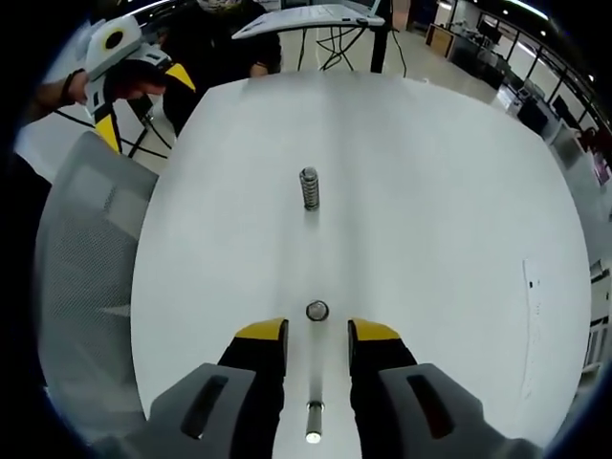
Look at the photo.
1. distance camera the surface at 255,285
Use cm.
18.7 centimetres
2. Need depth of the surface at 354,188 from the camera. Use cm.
22.4 centimetres
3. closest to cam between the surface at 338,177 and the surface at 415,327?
the surface at 415,327
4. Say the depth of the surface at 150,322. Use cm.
16.8 centimetres
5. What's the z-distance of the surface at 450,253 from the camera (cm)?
19.2 centimetres
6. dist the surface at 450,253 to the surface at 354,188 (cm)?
13.6 centimetres
